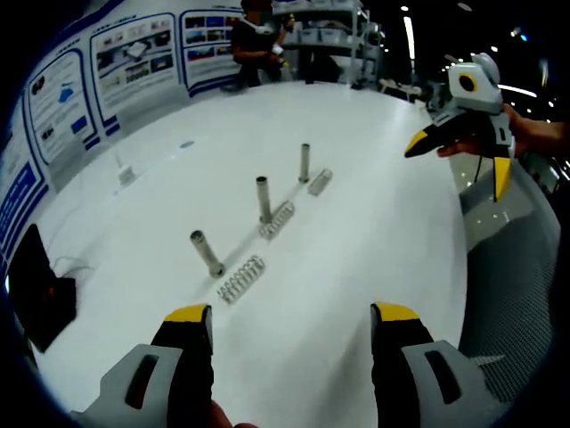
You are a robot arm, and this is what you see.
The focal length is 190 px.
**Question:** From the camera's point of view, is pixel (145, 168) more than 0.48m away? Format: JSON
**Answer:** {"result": false}

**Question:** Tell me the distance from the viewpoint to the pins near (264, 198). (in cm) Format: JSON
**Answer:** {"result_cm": 19.2}

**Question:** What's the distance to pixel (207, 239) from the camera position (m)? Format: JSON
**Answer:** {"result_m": 0.201}

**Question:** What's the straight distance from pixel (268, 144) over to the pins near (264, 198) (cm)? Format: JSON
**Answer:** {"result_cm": 21.2}

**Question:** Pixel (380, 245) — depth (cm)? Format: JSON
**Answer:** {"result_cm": 19.4}

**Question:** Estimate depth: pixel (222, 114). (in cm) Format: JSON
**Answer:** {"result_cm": 56.0}

